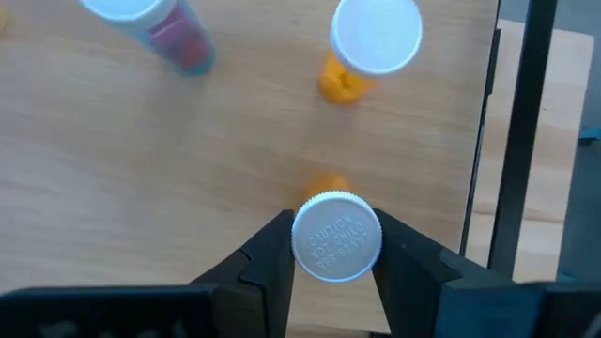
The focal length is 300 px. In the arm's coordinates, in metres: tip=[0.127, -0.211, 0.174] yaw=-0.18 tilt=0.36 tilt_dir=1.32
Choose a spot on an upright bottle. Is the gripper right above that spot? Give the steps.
Upright bottle: pixel (337, 238)
Going straight down, the gripper lands at: (335, 221)
Gap right in the image ~ -0.002 m
Gap up in the image ~ -0.001 m
Image right, in the arm's axes = (cos(yaw), sin(yaw)) = (cos(-0.18), sin(-0.18)) = (0.984, -0.179)
Image up, in the arm's axes = (-sin(yaw), cos(yaw)) = (0.179, 0.984)
Move = gap right * image right + gap up * image up = -0.002 * (0.984, -0.179) + (-0.001) * (0.179, 0.984) = (-0.002, -0.001) m
Goal = tip + move = (0.127, -0.211) + (-0.002, -0.001) = (0.125, -0.212) m
Distance to move = sqrt((-0.002)**2 + (-0.001)**2) = 0.002 m
Lined up (within 0.02 m)? 0.002 < 0.02, so yes
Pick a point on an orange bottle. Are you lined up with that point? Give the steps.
Orange bottle: pixel (362, 51)
Going straight down, the gripper lands at: (335, 221)
Gap right in the image ~ 0.005 m
Gap up in the image ~ 0.052 m
Image right, in the arm's axes = (cos(yaw), sin(yaw)) = (cos(-0.18), sin(-0.18)) = (0.984, -0.179)
Image up, in the arm's axes = (-sin(yaw), cos(yaw)) = (0.179, 0.984)
Move = gap right * image right + gap up * image up = 0.005 * (0.984, -0.179) + 0.052 * (0.179, 0.984) = (0.014, 0.050) m
Goal = tip + move = (0.127, -0.211) + (0.014, 0.050) = (0.141, -0.161) m
Distance to move = sqrt(0.014**2 + 0.050**2) = 0.052 m
Lined up (within 0.02 m)? 0.052 >= 0.02, so no
